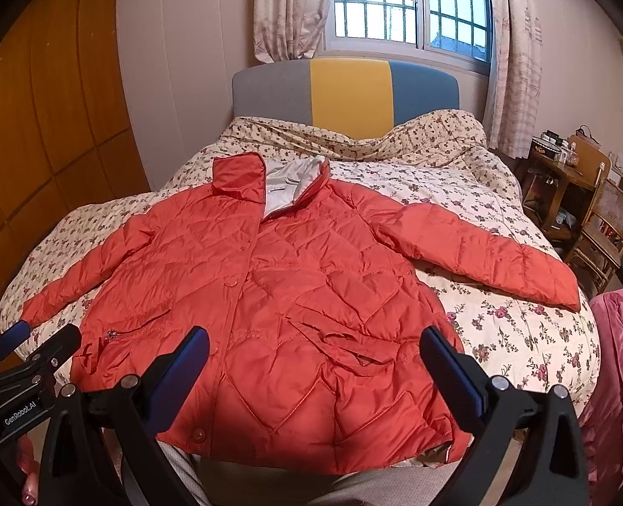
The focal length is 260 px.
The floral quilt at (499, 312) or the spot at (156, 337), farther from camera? the floral quilt at (499, 312)
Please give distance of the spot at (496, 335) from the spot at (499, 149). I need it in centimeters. 141.4 cm
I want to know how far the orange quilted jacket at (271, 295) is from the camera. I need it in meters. 0.301 m
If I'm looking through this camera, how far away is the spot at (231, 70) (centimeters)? 114.7 cm
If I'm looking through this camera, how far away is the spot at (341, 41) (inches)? 42.4 in
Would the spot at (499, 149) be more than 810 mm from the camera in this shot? yes
